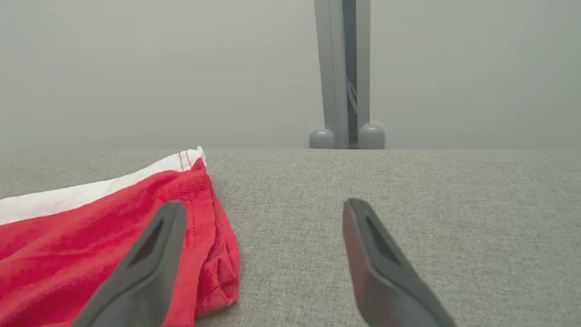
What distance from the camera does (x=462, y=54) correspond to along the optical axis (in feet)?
1.717

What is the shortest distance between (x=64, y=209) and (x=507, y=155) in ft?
0.958

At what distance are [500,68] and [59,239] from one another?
0.531 m

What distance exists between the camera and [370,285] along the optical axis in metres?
0.084

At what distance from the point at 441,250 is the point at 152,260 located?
0.518 feet

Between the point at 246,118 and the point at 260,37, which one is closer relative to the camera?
the point at 260,37

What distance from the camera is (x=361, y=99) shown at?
588 mm

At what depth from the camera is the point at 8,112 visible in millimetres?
717

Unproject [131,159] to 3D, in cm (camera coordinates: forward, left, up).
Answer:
(34.1, 14.3, 0.4)

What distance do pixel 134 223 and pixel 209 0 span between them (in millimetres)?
409

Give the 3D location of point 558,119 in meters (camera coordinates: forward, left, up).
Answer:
(0.542, -0.351, 0.057)

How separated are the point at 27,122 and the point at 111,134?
185 millimetres

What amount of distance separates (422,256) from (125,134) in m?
0.620

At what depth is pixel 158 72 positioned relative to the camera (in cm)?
61.0

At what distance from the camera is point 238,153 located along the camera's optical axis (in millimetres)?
329

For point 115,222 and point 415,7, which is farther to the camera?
point 415,7

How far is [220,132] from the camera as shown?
2.127 ft

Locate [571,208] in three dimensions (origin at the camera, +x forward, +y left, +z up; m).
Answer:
(0.222, -0.152, -0.025)

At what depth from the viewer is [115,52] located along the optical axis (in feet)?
1.986

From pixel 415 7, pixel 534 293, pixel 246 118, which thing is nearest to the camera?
pixel 534 293

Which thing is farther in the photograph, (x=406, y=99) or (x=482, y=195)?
(x=406, y=99)

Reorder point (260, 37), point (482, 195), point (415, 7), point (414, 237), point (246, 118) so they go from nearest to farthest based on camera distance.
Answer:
point (414, 237) → point (482, 195) → point (415, 7) → point (260, 37) → point (246, 118)

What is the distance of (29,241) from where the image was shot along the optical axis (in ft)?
0.659
